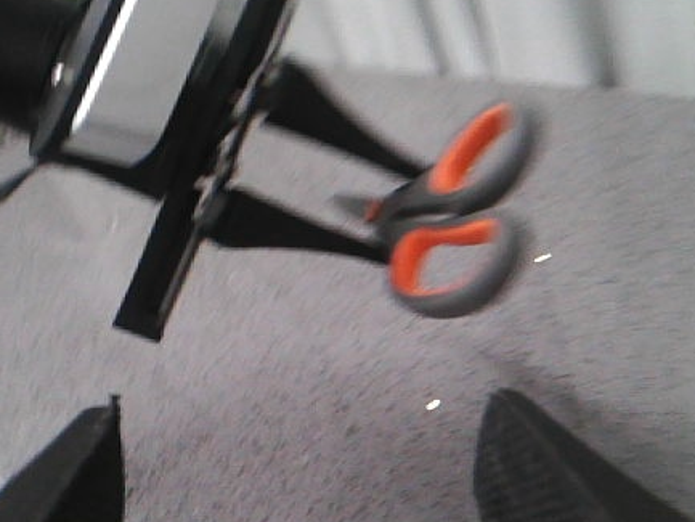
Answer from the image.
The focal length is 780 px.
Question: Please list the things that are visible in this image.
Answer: The image shows a black robotic gripper, a pair of scissors with grey and orange handles, dark gripper parts at the lower edge, and a speckled grey surface.

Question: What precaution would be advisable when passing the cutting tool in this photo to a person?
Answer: It should be offered handle first, with the blades kept closed and pointed away from the person.

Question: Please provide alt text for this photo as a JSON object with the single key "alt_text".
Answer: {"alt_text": "A black gripper beside a pair of scissors with grey and orange handles, above a speckled grey surface."}

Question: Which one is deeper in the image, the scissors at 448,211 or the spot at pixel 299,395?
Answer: The spot at pixel 299,395.

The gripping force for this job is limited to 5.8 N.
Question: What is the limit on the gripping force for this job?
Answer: 5.8 N

